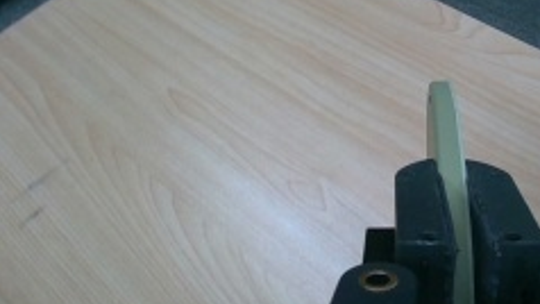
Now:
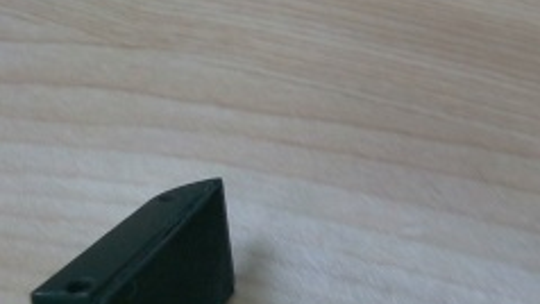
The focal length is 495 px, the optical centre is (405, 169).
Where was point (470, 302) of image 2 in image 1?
out of view
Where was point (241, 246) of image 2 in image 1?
out of view
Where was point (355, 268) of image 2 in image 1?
out of view
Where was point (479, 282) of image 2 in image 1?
out of view
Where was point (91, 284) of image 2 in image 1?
on the gripper
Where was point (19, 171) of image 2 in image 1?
out of view
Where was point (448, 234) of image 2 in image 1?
out of view
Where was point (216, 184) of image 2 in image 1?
on the gripper
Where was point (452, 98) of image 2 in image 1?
out of view
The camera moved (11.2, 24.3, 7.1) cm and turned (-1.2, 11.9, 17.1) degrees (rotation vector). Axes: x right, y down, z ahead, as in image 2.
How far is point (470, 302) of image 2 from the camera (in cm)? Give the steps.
Same point in image 1: out of view, so can't triangulate
Depth ≈ 9.8 cm
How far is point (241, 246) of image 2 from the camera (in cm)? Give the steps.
Same point in image 1: out of view, so can't triangulate
Depth ≈ 10.4 cm
